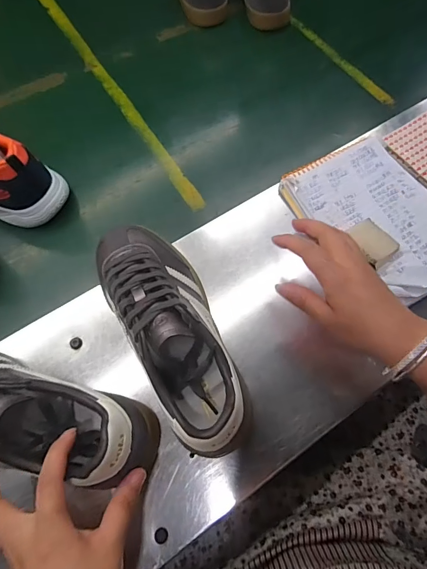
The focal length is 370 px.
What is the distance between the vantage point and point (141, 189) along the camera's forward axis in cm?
51.7

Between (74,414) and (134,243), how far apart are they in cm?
17.2

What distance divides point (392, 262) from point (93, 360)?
0.346 m

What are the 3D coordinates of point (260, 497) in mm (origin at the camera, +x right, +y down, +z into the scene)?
(58, 246, 455)

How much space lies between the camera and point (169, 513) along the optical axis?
0.359m

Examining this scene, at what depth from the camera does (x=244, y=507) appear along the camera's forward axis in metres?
0.455

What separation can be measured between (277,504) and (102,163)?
1.630 ft

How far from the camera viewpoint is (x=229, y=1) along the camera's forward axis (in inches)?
25.08

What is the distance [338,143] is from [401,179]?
4.04 inches

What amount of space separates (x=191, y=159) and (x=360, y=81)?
307 millimetres

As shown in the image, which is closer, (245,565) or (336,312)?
(336,312)

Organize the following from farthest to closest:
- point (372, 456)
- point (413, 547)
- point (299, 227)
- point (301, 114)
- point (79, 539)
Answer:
1. point (301, 114)
2. point (372, 456)
3. point (413, 547)
4. point (299, 227)
5. point (79, 539)

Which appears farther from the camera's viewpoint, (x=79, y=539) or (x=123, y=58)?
(x=123, y=58)

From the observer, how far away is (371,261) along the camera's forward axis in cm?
40.2

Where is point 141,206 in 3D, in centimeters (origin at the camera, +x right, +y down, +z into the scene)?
(-9.5, -10.9, 50.8)

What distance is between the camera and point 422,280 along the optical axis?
398 mm

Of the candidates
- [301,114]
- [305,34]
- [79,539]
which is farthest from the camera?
[305,34]

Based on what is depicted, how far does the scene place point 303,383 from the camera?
16.32 inches

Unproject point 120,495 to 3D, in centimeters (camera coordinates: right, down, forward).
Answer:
(-7.0, 16.0, 31.0)

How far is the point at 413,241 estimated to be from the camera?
0.419 meters

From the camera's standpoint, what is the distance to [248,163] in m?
0.521

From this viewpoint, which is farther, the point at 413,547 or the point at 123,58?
the point at 123,58

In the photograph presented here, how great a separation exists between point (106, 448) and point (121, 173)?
1.219 ft
